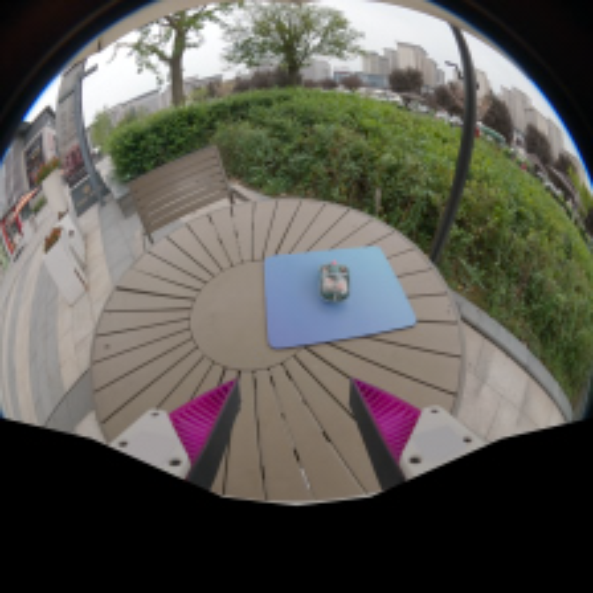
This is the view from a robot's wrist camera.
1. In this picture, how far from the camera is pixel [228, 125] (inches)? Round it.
85
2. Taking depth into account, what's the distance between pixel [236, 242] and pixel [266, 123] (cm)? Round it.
248
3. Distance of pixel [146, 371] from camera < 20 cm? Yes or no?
No
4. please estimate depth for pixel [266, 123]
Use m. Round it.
2.14
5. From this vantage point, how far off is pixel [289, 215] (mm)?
608
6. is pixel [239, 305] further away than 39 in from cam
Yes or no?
No
